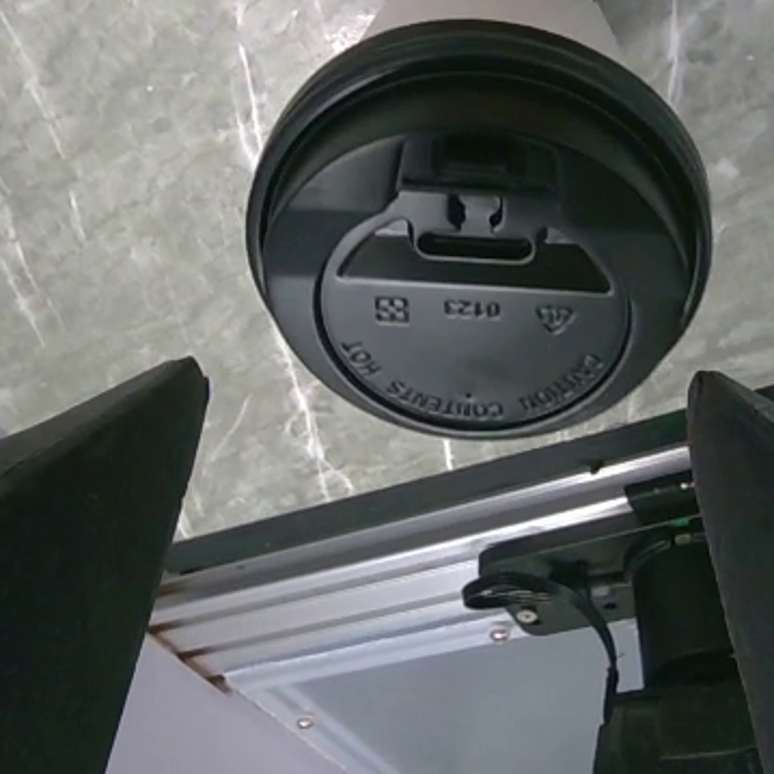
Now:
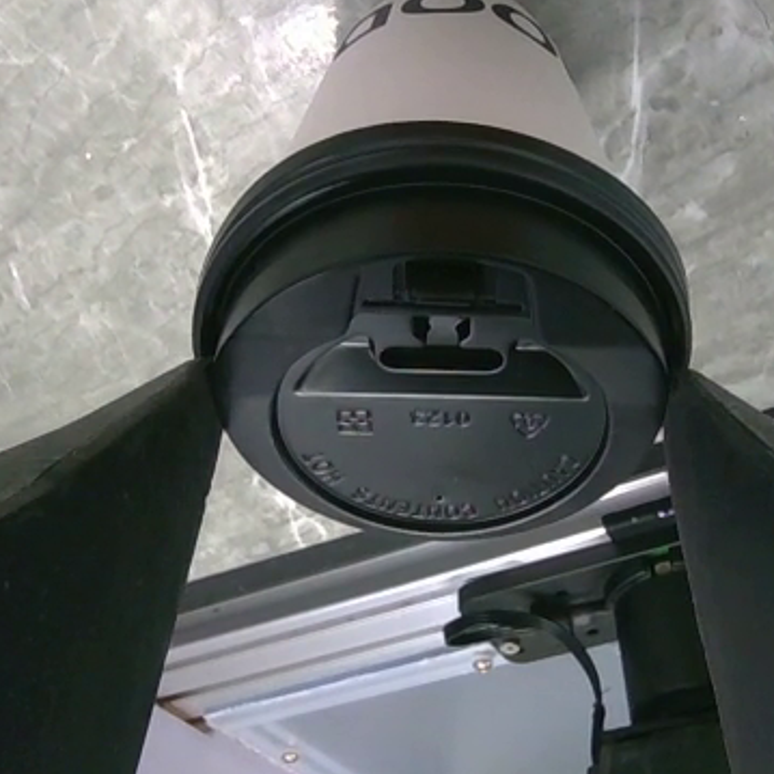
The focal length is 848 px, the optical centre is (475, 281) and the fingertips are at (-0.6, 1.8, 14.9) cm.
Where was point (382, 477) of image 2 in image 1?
[416, 371]
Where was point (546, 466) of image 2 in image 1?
[571, 366]
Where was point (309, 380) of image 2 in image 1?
[351, 266]
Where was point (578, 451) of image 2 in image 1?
[602, 350]
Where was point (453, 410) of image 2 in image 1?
[484, 302]
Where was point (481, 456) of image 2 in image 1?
[509, 352]
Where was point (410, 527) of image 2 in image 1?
[441, 425]
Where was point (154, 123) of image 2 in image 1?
[213, 58]
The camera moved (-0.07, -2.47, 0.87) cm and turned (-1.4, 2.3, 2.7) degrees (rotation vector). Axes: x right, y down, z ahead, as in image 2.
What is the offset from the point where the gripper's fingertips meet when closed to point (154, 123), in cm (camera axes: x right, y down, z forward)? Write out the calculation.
Match in image 1: (213, 58)
Lens distortion: small
With the camera's turn undone = (213, 58) rotated by (1.4, -2.3, -2.7) degrees = (162, 46)
Parallax in y = 46 - 123 = -77 px
Pixels from centre = 46 - 281 = -235 px
Depth = (focal length * move down - pixels from centre * move ahead) / parallax = (848 * (-2.47) - (-235) * 0.87) / (-77) = (-2094.56 - (-204.45)) / (-77) = -1890.11 / (-77) = 24.5 cm
Right of the camera = (x - centre x) * depth / focal length = (154 - 475) * 24.5 / 848 = -9.3 cm
Down from the camera = (y - centre y) * depth / focal length = (123 - 281) * 24.5 / 848 = -4.6 cm
Offset = (right, down, depth) - fingertips = (-9.3, -4.6, 24.5) - (-0.6, 1.8, 14.9) = (-8.7, -6.4, 9.6) cm
Between the fingers? no
